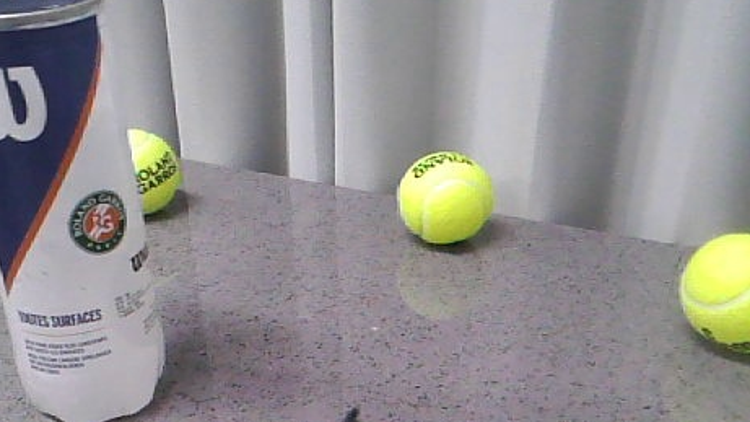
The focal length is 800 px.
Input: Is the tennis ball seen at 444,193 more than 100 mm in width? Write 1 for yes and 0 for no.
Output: 0
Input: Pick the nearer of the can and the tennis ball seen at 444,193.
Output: The can.
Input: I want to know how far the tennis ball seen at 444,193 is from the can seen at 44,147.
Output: 306 mm.
